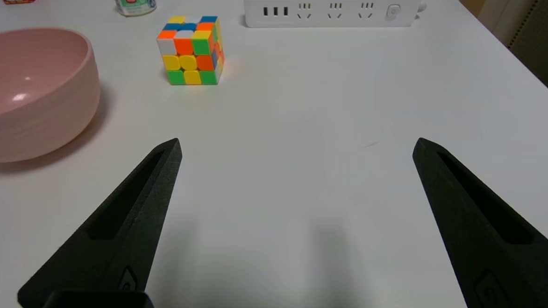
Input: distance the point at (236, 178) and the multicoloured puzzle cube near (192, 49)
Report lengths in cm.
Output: 15.4 centimetres
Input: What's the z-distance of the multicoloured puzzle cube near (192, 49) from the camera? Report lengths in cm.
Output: 31.8 centimetres
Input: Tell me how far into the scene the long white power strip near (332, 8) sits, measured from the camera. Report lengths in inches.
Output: 16.6 inches
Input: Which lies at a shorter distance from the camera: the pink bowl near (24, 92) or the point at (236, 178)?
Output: the point at (236, 178)
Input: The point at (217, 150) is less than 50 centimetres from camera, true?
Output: yep
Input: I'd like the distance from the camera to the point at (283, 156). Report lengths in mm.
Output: 273 millimetres
